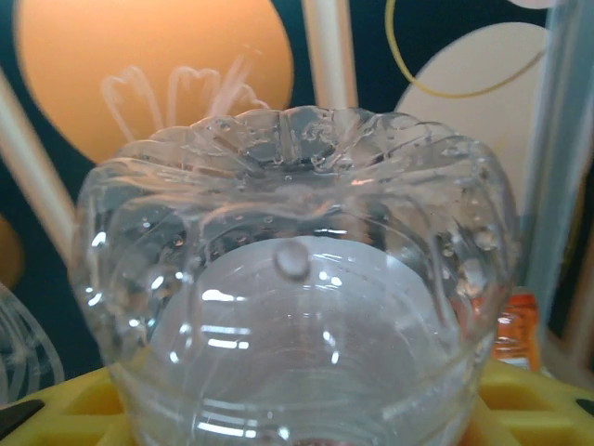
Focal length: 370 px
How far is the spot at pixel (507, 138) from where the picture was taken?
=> 17.4 inches.
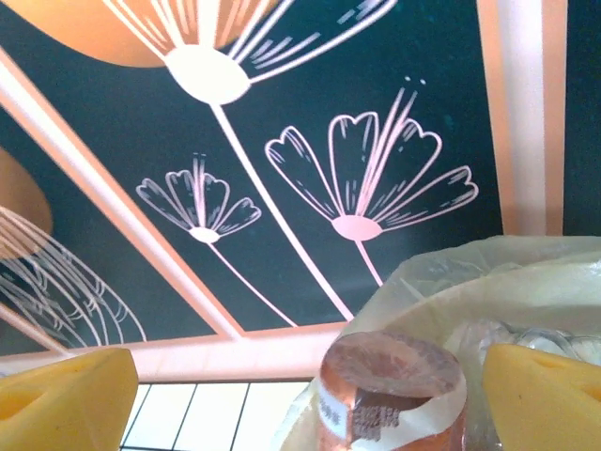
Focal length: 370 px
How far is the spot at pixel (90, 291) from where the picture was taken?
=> 18.7 inches.
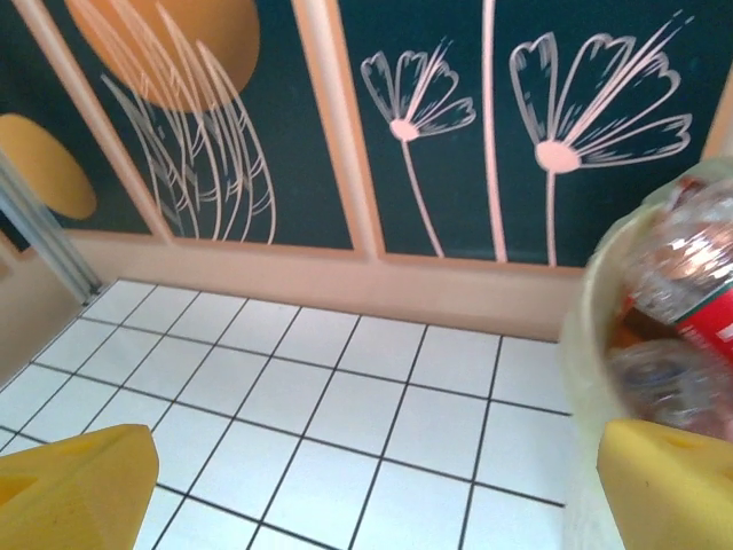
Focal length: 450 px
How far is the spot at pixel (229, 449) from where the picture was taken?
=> 21.1 inches.
